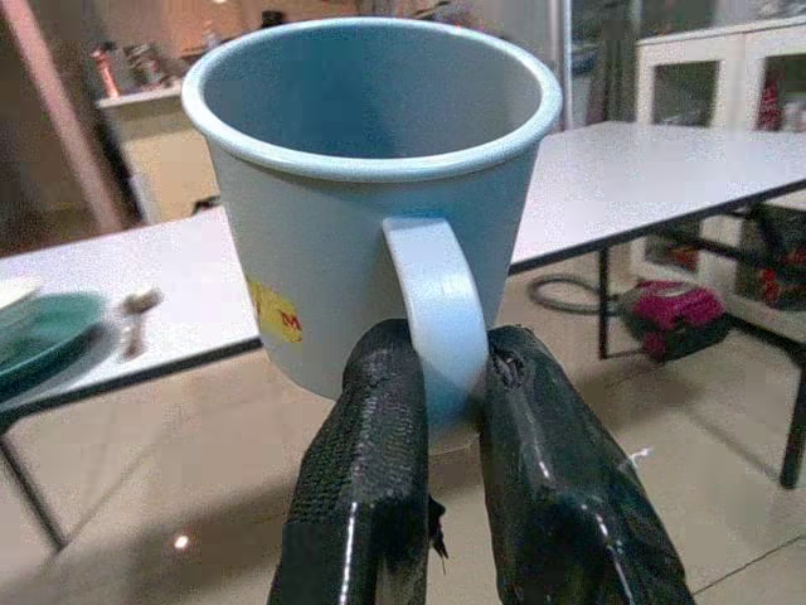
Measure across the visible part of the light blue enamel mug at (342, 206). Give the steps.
Real size: about 6.6 cm
Edge pixels: (216, 172), (510, 252)
Size in pixels = sqrt((510 - 216)^2 + (252 - 172)^2) = 305 px
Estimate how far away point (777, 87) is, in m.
1.194
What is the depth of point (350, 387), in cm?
7.4
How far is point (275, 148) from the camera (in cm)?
8.7
